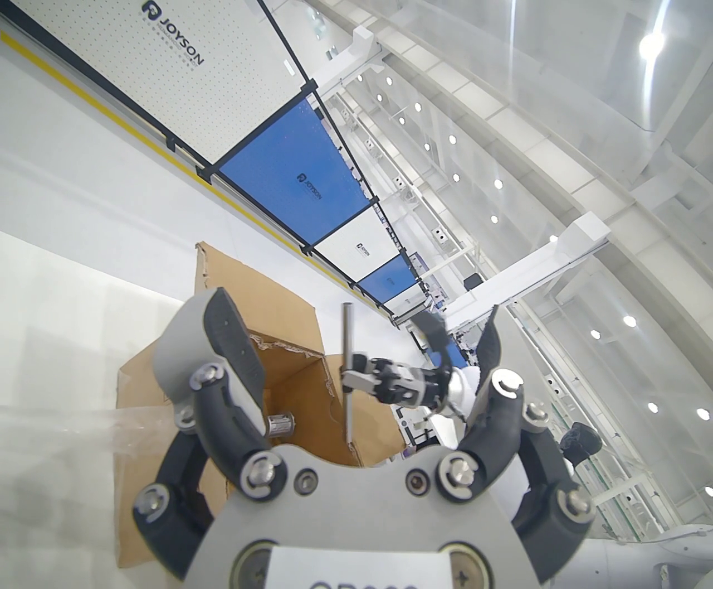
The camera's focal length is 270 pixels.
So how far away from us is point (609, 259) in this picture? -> 6839 mm
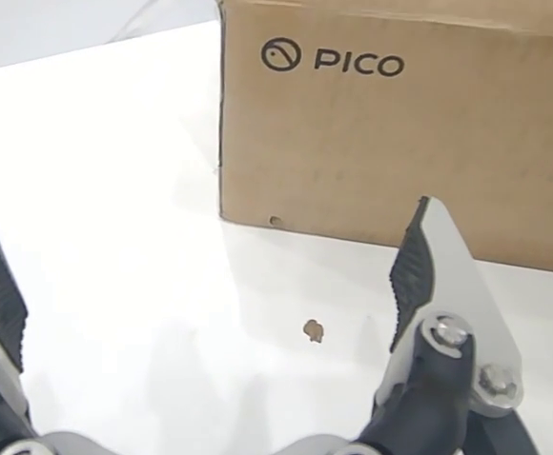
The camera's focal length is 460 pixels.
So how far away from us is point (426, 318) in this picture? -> 98 mm
